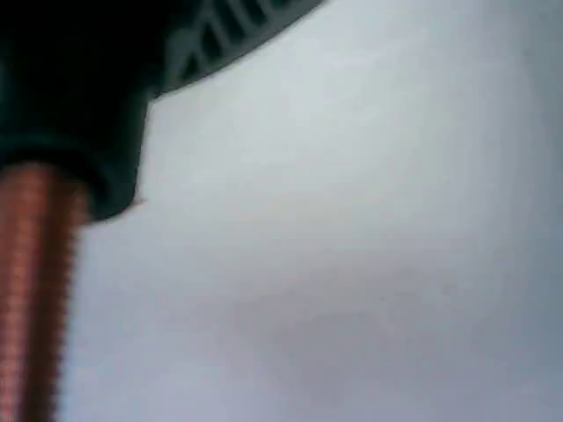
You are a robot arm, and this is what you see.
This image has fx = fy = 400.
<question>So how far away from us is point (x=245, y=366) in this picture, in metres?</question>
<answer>approx. 0.224m</answer>
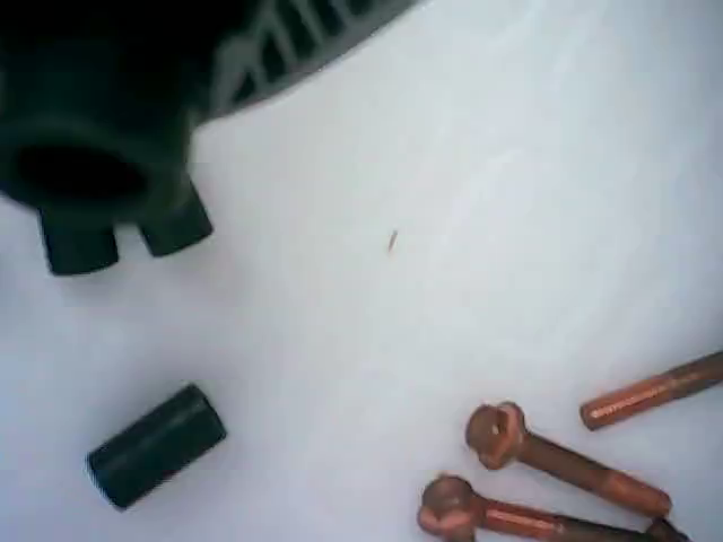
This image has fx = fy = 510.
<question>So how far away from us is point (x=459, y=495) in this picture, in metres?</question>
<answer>approx. 0.268m</answer>
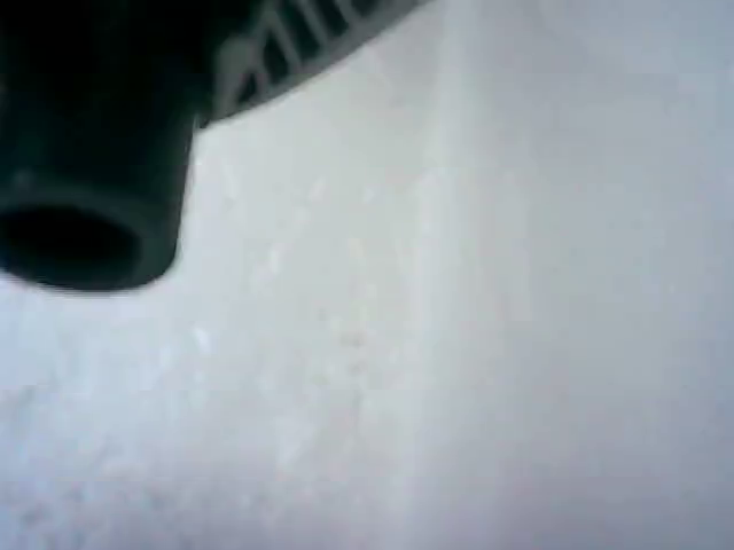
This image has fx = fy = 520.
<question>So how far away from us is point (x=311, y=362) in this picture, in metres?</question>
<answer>approx. 0.229m</answer>
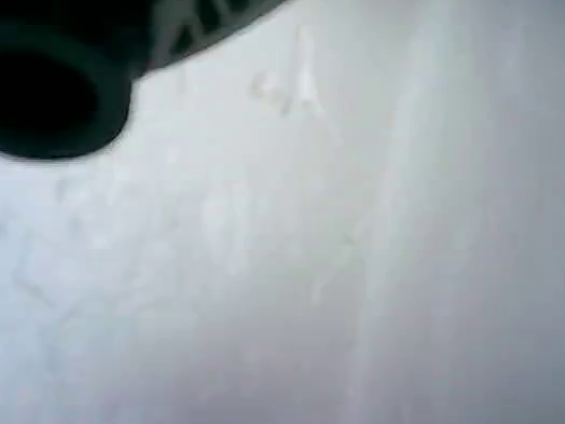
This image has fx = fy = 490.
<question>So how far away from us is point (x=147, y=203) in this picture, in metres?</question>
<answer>approx. 0.232m</answer>
